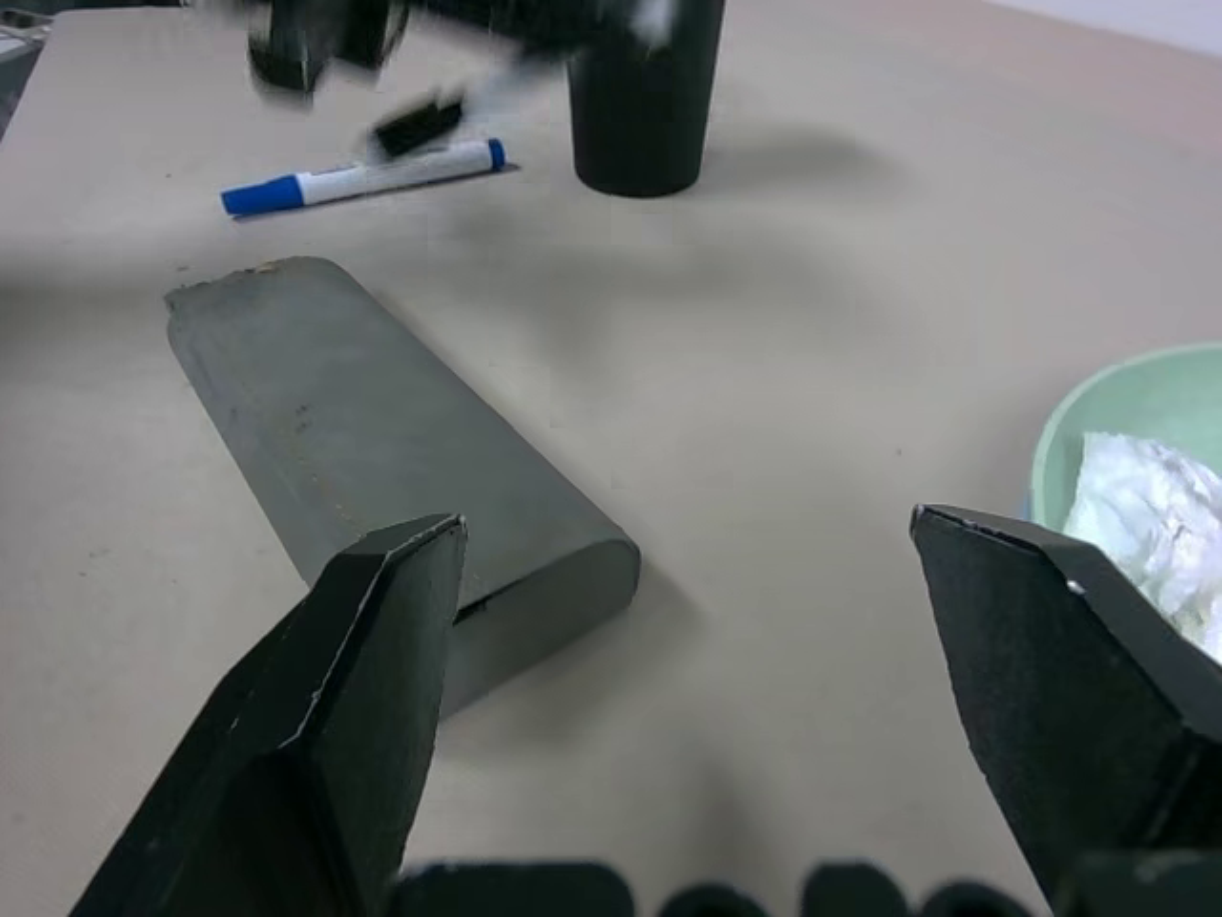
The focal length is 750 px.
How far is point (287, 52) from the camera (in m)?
0.185
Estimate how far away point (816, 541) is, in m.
0.190
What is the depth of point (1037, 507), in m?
0.162
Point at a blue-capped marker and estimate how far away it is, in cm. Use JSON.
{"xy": [472, 157], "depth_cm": 35.7}
